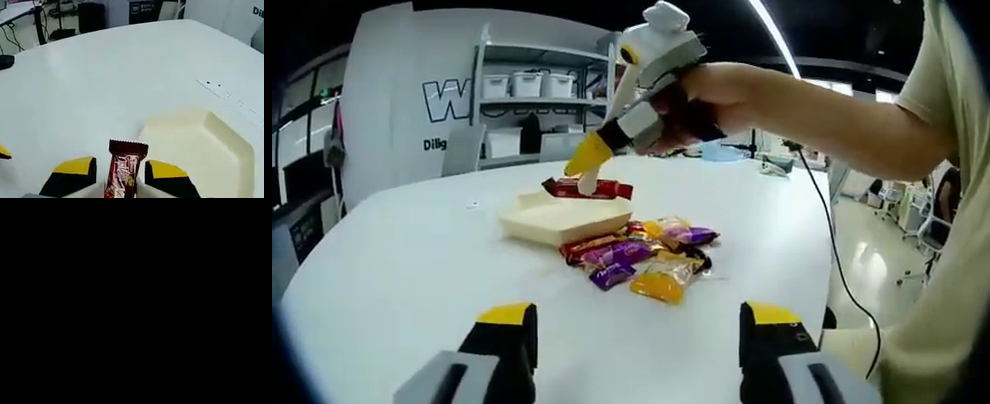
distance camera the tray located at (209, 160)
9.1 inches
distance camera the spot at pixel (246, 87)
15.6 inches
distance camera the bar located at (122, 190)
4.7 inches
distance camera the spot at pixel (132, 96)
13.4 inches
